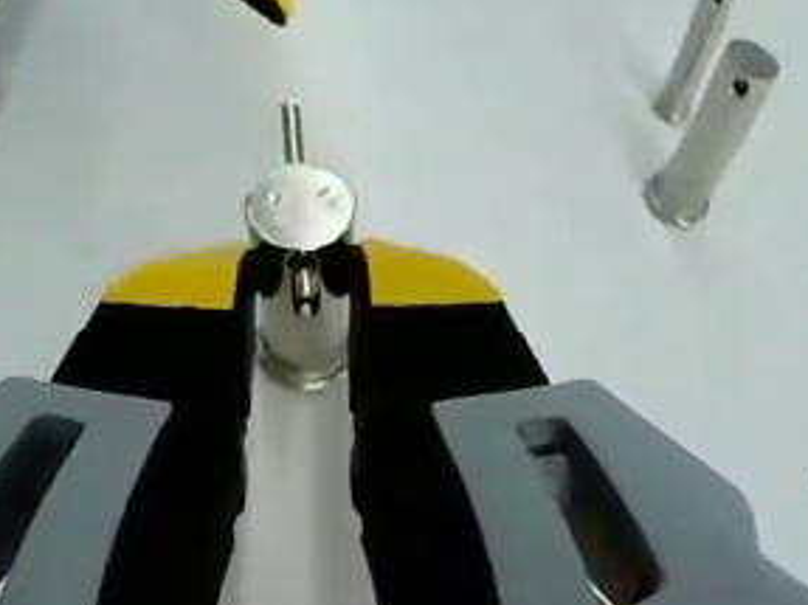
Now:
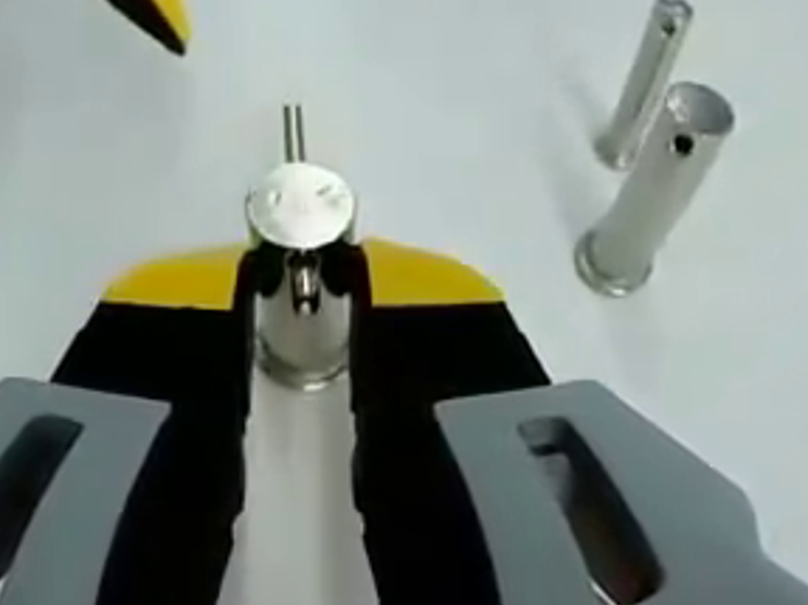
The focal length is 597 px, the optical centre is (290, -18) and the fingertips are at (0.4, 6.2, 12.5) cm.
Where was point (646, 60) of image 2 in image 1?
[697, 28]
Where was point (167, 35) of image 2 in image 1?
[270, 7]
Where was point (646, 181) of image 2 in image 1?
[705, 126]
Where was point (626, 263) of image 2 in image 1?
[690, 197]
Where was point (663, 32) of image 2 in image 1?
[713, 2]
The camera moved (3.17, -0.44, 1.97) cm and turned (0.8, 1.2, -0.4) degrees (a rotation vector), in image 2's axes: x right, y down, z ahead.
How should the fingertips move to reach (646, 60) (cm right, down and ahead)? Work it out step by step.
Match in image 1: (697, 28)
Lens distortion: too large to triangulate
Estimated depth ≈ 16.0 cm
Right of the camera ≈ 11.0 cm
Down from the camera ≈ 2.4 cm
From the fingertips = (right, down, depth) - fingertips = (11.0, 2.4, 16.0) - (0.4, 6.2, 12.5) = (10.6, -3.8, 3.5) cm
Would the fingertips close on that exact spot? no
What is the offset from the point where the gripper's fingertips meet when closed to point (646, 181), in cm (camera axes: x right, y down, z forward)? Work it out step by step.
Match in image 1: (705, 126)
Lens distortion: significant, but it mostly cancels in the depth
With the camera's turn undone = (705, 126) rotated by (-0.8, -1.2, 0.4) degrees = (687, 136)
Parallax in y = 136 - 181 = -45 px
Pixels from centre = 136 - (-18) = 154 px
Depth = (focal length * move down - pixels from centre * move ahead) / parallax = (597 * (-0.44) - 154 * 1.97) / (-45) = (-262.68 - 303.38) / (-45) = -566.06 / (-45) = 12.6 cm
Right of the camera ≈ 9.0 cm
Down from the camera ≈ 5.1 cm
From the fingertips = (right, down, depth) - fingertips = (9.0, 5.1, 12.6) - (0.4, 6.2, 12.5) = (8.6, -1.1, 0.1) cm
Would the fingertips close on that exact spot? no
